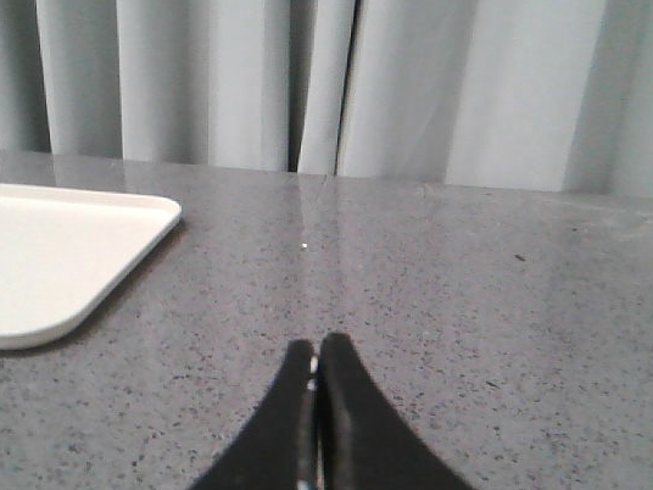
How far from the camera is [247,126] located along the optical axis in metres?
0.64

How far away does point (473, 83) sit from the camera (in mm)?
623

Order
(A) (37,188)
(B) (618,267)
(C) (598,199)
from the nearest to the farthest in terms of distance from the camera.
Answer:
1. (B) (618,267)
2. (A) (37,188)
3. (C) (598,199)

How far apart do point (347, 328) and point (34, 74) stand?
0.53 m

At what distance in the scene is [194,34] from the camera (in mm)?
634

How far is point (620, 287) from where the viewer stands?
1.358 feet

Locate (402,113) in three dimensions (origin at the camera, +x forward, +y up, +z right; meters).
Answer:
(0.627, 0.138, 0.080)

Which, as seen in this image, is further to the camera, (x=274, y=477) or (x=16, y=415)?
(x=16, y=415)

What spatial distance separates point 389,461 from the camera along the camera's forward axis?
2.89 inches

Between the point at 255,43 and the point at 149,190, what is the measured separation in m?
0.19

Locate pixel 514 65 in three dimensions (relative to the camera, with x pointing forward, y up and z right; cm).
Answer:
(60.0, 18.0, 18.8)

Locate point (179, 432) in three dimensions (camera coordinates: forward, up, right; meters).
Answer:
(0.257, -0.079, -0.062)

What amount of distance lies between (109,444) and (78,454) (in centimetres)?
1.2

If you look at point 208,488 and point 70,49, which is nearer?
point 208,488

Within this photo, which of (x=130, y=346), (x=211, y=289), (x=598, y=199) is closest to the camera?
(x=130, y=346)

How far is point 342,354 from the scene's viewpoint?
4.10 inches

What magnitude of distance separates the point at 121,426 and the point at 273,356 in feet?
0.27

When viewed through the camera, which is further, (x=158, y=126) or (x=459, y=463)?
(x=158, y=126)

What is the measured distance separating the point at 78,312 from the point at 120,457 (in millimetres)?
101

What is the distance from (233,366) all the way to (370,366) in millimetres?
70

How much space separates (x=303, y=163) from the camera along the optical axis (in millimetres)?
647

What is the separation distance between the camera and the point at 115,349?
31.1 cm

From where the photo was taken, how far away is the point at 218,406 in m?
0.27
